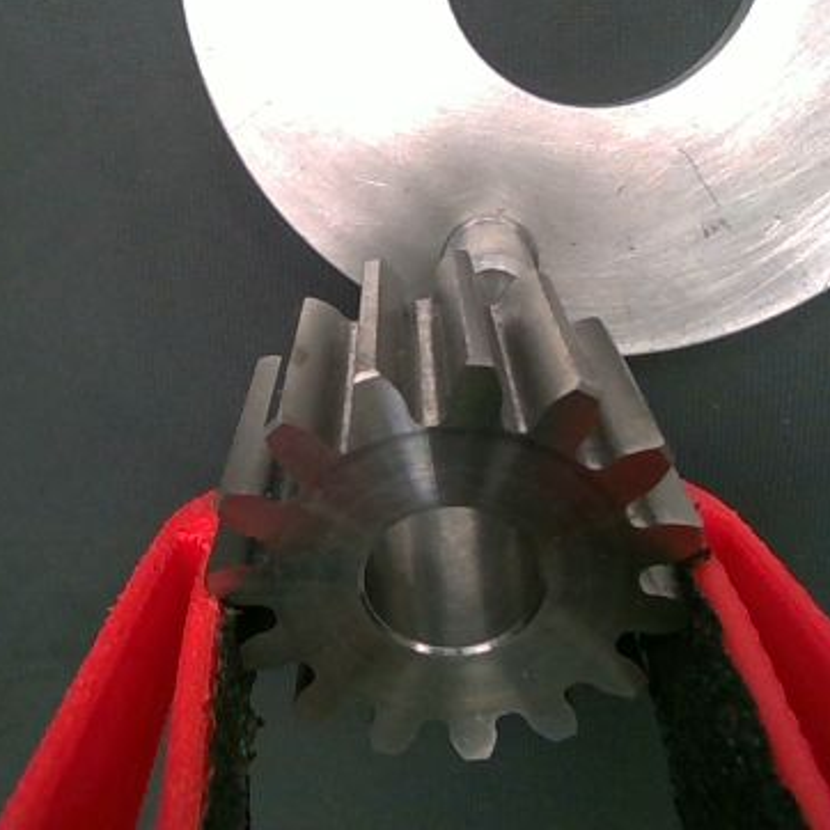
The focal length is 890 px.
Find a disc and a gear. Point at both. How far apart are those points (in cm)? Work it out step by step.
Disc: at (693, 209), depth ≈ 14.6 cm
Gear: at (471, 519), depth ≈ 7.9 cm
Gap across the image ≈ 5.6 cm
Depth gap = 14.6 - 7.9 = 6.7 cm
Total distance = √(gap across the image² + depth gap²) = √(5.6² + 6.7²) = 8.7 cm
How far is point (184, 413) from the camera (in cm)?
17.1
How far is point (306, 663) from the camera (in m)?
0.078
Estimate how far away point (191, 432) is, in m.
0.172
